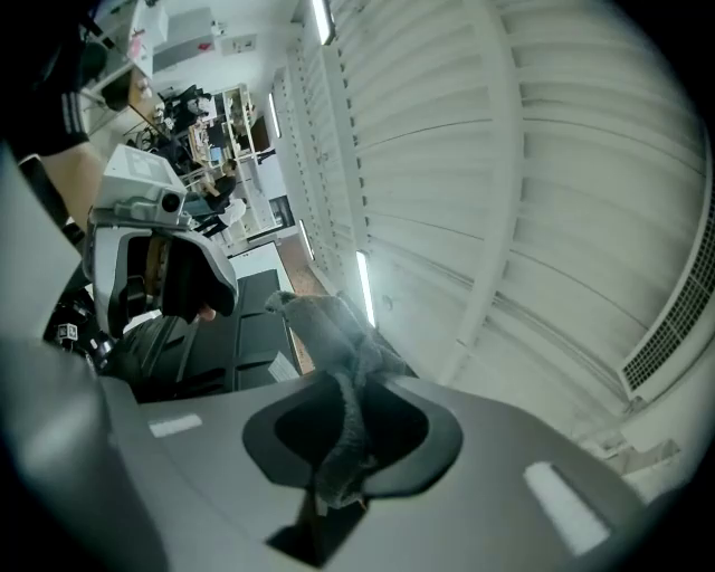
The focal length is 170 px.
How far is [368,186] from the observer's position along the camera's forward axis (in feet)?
6.07

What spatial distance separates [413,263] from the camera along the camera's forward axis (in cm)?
169.1

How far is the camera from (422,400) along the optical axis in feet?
0.21

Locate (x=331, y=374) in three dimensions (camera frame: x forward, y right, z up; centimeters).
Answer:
(9.3, -1.6, -5.3)

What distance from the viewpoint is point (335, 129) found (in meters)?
1.55

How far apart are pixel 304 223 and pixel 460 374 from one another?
4.88 metres

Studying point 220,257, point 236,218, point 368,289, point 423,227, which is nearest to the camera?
point 220,257

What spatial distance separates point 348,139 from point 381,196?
2.788ft

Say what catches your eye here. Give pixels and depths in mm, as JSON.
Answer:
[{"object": "grey cloth", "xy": [334, 335], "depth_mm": 98}]

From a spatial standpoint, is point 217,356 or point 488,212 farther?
point 488,212

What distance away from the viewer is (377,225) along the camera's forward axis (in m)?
2.02

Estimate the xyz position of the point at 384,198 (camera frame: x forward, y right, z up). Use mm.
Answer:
(1690, 293, 938)

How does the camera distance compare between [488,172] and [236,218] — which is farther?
[236,218]

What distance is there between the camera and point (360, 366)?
3.82 inches

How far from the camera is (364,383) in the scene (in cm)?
9.4

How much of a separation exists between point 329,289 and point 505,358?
390.7cm

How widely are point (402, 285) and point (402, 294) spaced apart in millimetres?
132

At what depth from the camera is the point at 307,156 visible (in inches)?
109.01
